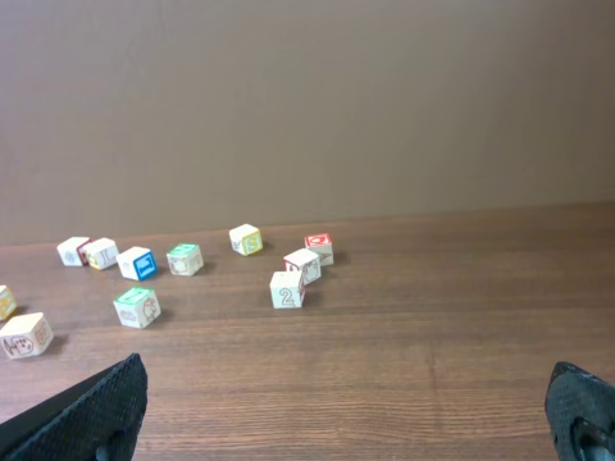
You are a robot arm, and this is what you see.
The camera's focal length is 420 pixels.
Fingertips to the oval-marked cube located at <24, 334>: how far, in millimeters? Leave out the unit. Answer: 431
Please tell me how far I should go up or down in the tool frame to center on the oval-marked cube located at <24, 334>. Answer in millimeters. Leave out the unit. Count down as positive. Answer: 182
